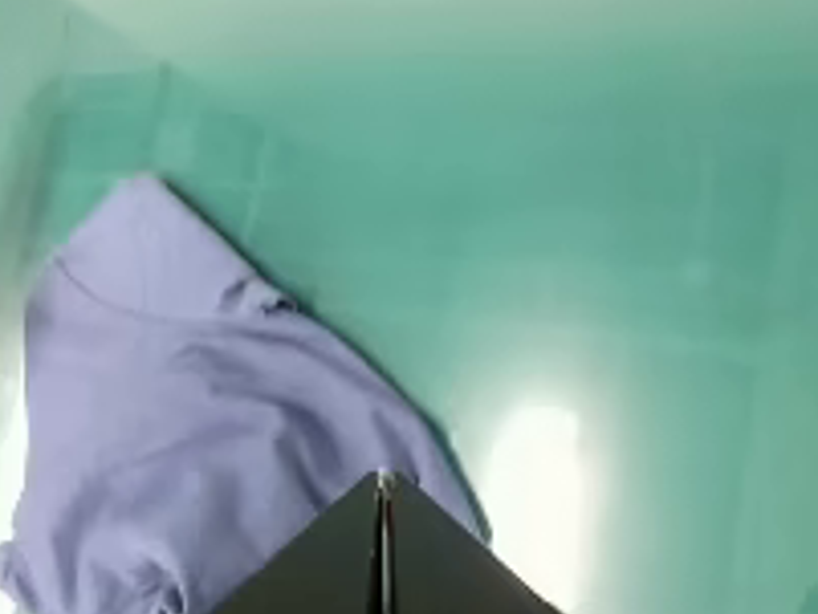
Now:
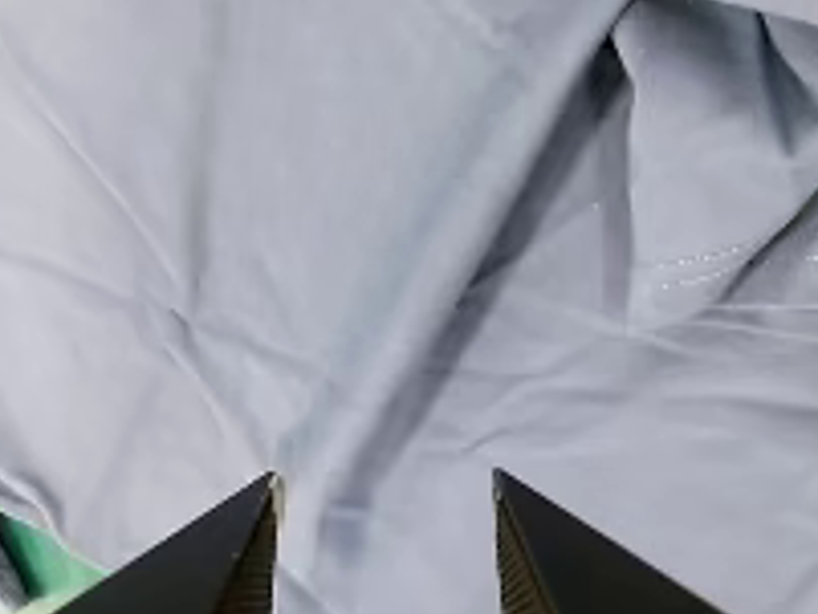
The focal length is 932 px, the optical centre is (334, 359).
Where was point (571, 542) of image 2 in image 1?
on the gripper
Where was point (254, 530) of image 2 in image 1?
on the gripper
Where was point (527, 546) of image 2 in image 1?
on the gripper
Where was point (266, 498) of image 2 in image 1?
on the gripper
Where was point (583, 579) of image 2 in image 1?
on the gripper
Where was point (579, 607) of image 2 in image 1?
on the gripper
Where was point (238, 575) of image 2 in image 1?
on the gripper
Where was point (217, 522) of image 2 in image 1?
on the gripper
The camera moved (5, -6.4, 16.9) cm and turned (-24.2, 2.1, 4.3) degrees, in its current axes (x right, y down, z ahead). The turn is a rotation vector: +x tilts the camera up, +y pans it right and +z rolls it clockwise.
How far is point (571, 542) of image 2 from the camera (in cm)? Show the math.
Same point in image 1: it moves with the camera, so can't triangulate
Estimated depth: about 13.9 cm
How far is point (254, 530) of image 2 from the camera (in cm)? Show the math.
Same point in image 1: it moves with the camera, so can't triangulate
Estimated depth: about 14.2 cm
